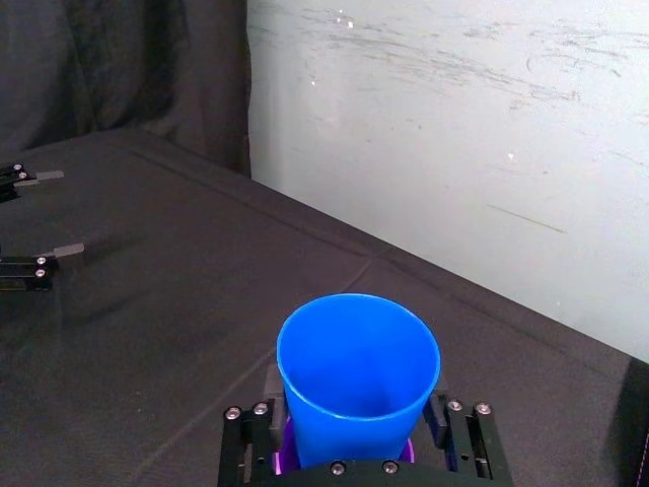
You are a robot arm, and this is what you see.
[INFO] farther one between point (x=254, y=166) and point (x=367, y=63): Point (x=254, y=166).
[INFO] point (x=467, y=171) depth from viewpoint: 65 cm.
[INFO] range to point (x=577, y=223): 57 cm.
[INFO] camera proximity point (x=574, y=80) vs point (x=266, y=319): Point (x=266, y=319).
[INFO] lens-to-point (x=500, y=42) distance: 54 cm.
